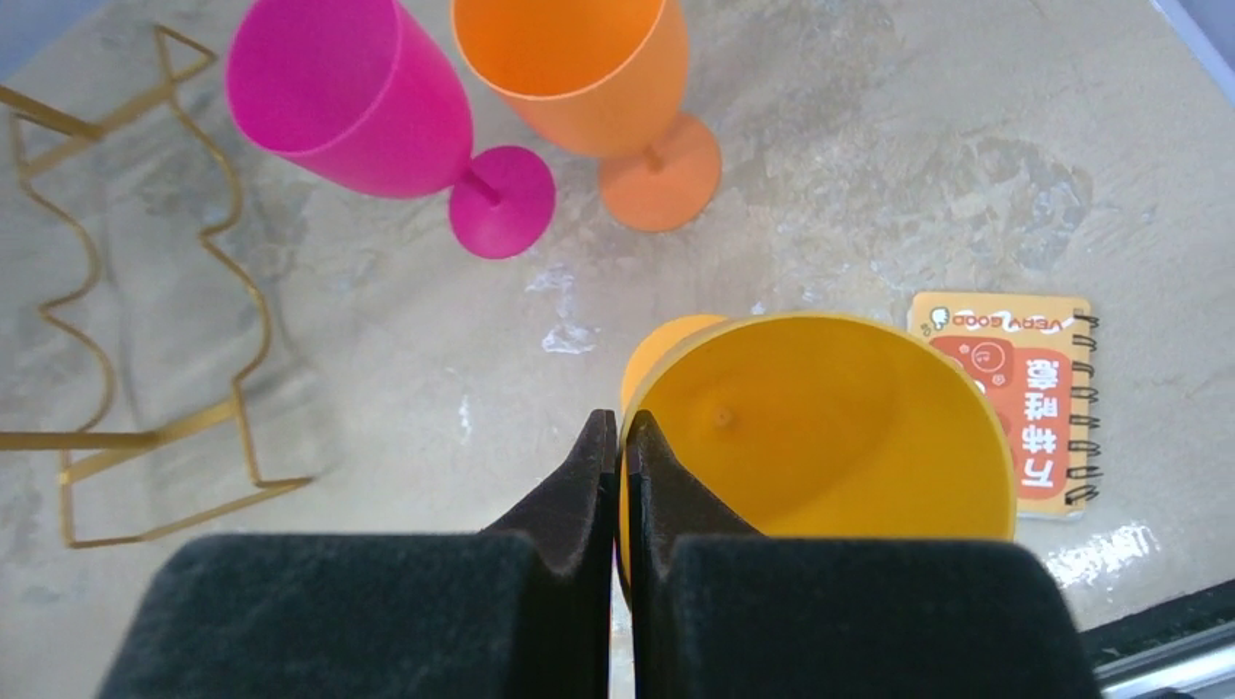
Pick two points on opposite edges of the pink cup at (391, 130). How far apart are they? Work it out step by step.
Actual size ≈ 7.0 cm
Opposite edges: (361, 192), (434, 44)
Size in the image = √((434 − 361)² + (192 − 44)²) = 165 px
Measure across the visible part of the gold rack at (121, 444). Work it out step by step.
Actual size ≈ 32.1 cm
Opposite edges: (78, 118), (171, 532)
Size in the image = √((171 − 78)² + (532 − 118)²) = 424 px
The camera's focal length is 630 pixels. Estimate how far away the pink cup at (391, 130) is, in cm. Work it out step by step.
Distance = focal length × actual size / size in the image = 630 × 7.0 / 165 = 26.7 cm
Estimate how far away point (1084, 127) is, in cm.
31.9
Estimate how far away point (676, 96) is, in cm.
25.6
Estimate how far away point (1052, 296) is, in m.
0.312
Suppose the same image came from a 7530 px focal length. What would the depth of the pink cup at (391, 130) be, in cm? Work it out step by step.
Distance = focal length × actual size / size in the image = 7530 × 7.0 / 165 = 319.5 cm
